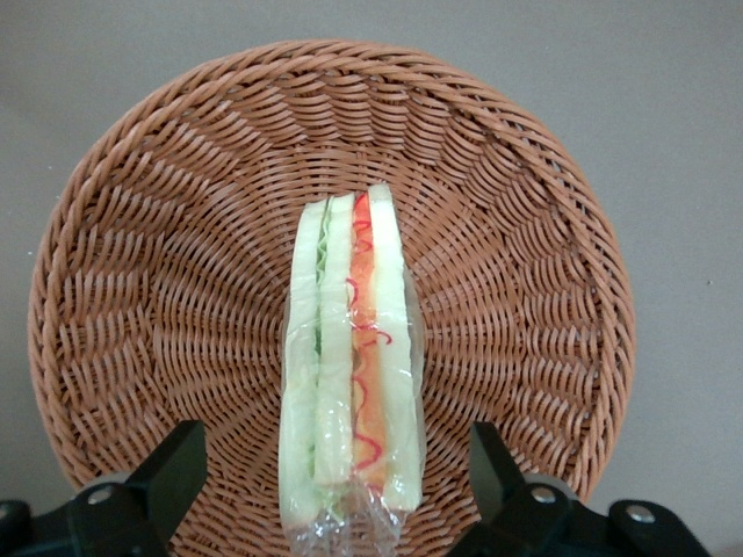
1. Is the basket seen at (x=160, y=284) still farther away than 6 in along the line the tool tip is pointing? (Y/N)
N.
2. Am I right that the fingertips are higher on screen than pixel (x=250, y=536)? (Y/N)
Y.
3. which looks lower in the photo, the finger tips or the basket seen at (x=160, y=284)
The finger tips.
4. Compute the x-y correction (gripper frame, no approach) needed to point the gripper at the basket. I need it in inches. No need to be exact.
Left 4 in, then up 1 in.
